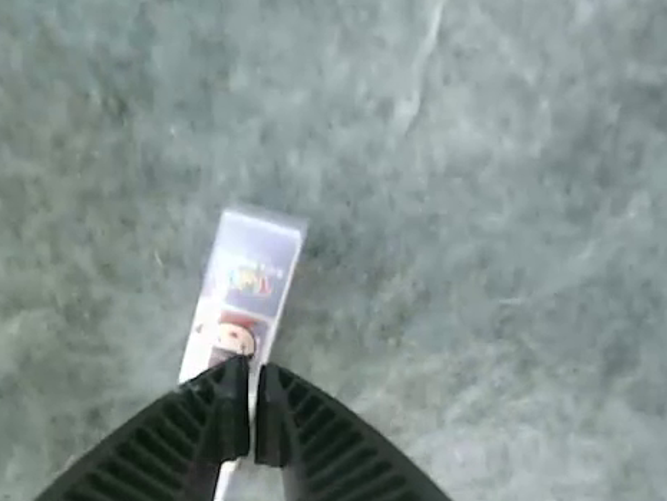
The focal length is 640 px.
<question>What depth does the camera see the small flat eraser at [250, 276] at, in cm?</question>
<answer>12.8 cm</answer>
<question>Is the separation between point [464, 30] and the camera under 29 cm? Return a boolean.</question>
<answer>true</answer>
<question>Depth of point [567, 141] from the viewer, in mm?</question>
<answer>130 mm</answer>
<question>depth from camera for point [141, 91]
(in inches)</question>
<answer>5.1 in</answer>
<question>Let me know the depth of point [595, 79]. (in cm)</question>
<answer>12.8 cm</answer>
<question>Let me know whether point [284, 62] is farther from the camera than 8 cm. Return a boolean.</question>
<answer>true</answer>
